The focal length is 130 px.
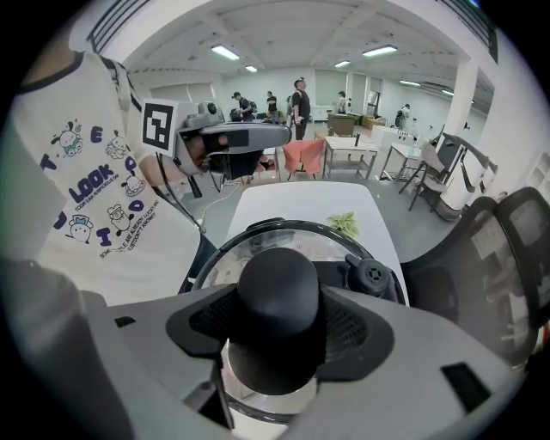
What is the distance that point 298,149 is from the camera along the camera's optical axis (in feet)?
5.76

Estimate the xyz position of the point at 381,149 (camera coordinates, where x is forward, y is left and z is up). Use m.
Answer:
(2.993, -3.078, 2.182)

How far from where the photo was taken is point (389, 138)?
292.6 centimetres

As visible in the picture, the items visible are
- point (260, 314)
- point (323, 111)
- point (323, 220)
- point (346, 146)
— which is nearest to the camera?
point (260, 314)

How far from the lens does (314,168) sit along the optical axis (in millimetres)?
2062

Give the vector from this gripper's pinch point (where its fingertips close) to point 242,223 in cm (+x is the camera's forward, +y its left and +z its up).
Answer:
(37.2, 12.9, 4.5)

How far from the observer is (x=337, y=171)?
2.13m

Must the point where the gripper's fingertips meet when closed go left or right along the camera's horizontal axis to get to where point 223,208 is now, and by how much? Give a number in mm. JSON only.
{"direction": "left", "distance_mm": 763}

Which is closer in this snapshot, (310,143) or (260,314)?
(260,314)

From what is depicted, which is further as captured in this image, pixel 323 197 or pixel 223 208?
pixel 223 208

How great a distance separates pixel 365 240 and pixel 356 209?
0.14 m

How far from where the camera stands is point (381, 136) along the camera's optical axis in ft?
9.56

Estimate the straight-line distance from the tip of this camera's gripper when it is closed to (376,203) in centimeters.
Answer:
192.7

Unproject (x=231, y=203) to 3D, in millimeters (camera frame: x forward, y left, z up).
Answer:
(1769, 671, 264)

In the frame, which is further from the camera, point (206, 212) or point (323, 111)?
point (323, 111)

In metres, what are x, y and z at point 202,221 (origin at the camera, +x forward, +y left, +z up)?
(1.619, 1.040, 0.008)

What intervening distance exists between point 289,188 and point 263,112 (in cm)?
647.2

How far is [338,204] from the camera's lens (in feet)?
1.63

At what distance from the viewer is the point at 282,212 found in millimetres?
500

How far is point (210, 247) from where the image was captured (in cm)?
44.5

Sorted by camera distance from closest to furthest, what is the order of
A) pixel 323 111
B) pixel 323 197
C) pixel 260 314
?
pixel 260 314 < pixel 323 197 < pixel 323 111

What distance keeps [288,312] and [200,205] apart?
2165 millimetres

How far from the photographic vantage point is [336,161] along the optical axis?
190.8cm

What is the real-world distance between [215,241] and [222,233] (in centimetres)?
12.3

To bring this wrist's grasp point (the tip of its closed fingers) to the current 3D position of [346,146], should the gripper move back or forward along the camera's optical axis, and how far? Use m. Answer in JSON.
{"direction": "forward", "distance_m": 1.430}

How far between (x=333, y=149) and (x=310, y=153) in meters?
0.38

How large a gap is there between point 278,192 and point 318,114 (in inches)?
242.54
